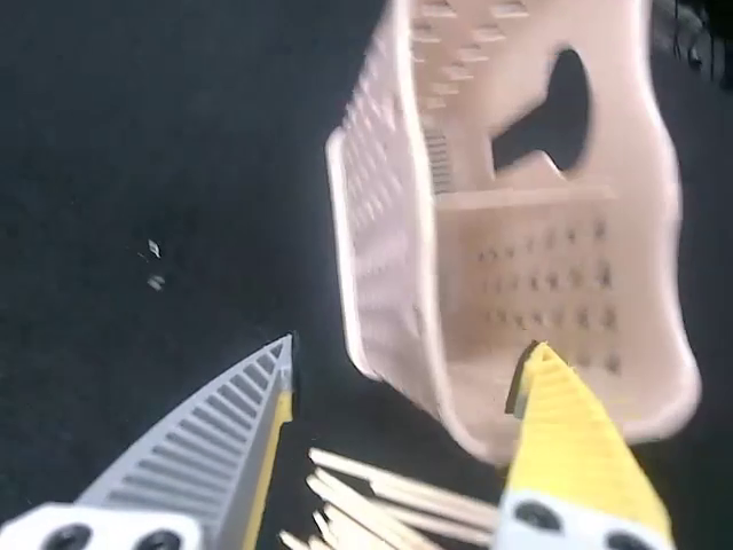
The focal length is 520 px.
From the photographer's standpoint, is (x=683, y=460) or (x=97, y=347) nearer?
(x=97, y=347)

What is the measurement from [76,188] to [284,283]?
0.12 metres

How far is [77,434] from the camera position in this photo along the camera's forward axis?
0.871ft

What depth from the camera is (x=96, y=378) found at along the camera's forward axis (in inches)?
10.57

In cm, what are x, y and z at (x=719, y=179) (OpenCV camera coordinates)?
(22.2, -5.4, 31.6)

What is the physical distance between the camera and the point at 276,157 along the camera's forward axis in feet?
0.94

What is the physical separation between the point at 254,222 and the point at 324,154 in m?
0.06

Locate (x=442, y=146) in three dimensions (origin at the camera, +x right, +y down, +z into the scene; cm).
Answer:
(5.0, -6.8, 29.2)

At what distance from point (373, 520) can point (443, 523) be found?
39 mm

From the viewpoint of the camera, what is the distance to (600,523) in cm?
7.2

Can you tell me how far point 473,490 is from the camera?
29.2 cm

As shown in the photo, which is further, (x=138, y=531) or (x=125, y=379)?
(x=125, y=379)

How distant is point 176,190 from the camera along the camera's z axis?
28.0 centimetres

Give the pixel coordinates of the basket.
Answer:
(515,230)

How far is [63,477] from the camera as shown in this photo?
263 mm

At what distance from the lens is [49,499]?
0.859 ft

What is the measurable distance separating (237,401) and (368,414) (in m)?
0.19

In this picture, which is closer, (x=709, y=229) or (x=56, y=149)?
(x=56, y=149)
